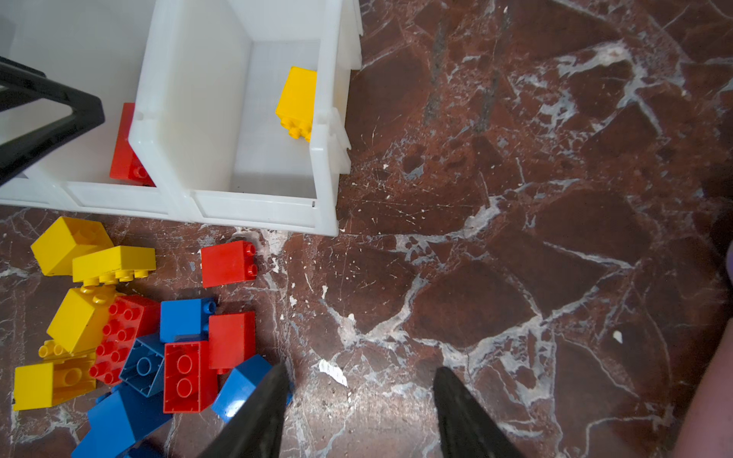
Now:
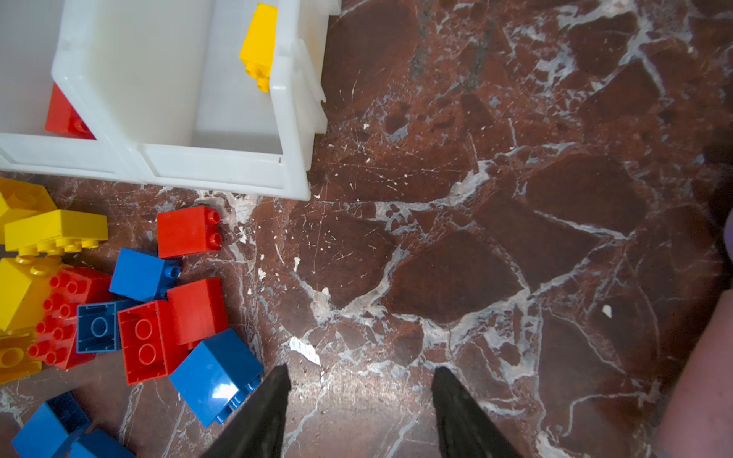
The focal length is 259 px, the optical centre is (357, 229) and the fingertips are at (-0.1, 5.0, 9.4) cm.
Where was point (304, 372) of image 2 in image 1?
[333, 393]
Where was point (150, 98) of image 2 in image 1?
[201, 150]
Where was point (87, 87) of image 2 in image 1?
[156, 149]
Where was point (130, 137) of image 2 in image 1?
[185, 186]
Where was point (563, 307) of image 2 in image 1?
[575, 333]
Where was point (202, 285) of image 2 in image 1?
[237, 318]
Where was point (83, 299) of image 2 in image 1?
[136, 324]
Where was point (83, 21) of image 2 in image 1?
[155, 95]
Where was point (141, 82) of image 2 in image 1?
[195, 138]
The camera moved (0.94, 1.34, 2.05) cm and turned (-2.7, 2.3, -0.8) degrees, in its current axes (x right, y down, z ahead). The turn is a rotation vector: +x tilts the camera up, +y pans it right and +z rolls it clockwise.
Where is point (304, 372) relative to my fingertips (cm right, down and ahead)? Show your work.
Same point in image 1: (333, 393)
Lens distortion: small
Without the rotation = (333, 393) rotated by (2.7, -2.3, 0.8) degrees = (321, 377)
Parallax in x = 321 − 304 = 17 px
Pixels from centre = 321 − 357 = -36 px
Depth = (focal length × move right − pixels from centre × move ahead) / parallax = (259 × 0.94 − (-36) × 2.05) / 17 = (243.46 − (-73.8)) / 17 = 317.26 / 17 = 18.7 cm
Right of the camera ≈ -3.8 cm
Down from the camera ≈ 9.7 cm
From the fingertips = (right, down, depth) − fingertips = (-3.8, 9.7, 18.7) − (-0.1, 5.0, 9.4) = (-3.7, 4.7, 9.3) cm
If I closed now, would that point be between the fingertips? no
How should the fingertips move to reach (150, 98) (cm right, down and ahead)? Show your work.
Same point in image 1: (201, 150)
Lens distortion: small
Without the rotation = (201, 150) rotated by (2.7, -2.3, 0.8) degrees = (185, 132)
Parallax in x = 185 − 150 = 35 px
Pixels from centre = 185 − 357 = -172 px
Depth = (focal length × move right − pixels from centre × move ahead) / parallax = (259 × 0.94 − (-172) × 2.05) / 35 = (243.46 − (-352.6)) / 35 = 596.06 / 35 = 17.0 cm
Right of the camera ≈ -13.6 cm
Down from the camera ≈ -8.1 cm
From the fingertips = (right, down, depth) − fingertips = (-13.6, -8.1, 17.0) − (-0.1, 5.0, 9.4) = (-13.5, -13.1, 7.6) cm
If I closed now, would that point be between the fingertips? no
